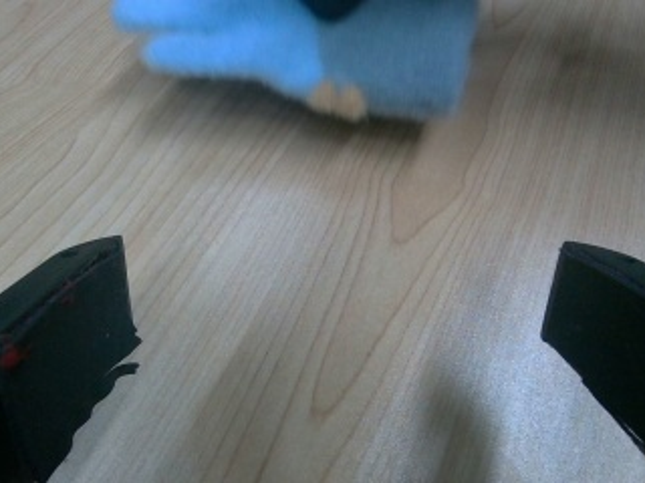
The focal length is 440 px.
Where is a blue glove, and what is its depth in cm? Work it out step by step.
Pixel: (377, 63)
Endpoints: (146, 60), (468, 60)
Span in the image = 468 − 146 = 322 px
Actual span ≈ 10.7 cm
Depth = focal length × actual span ÷ span in the image = 440 × 10.7 ÷ 322 = 14.6 cm
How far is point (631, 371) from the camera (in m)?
0.070
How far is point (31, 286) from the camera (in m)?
0.068
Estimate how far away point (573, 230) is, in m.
0.140
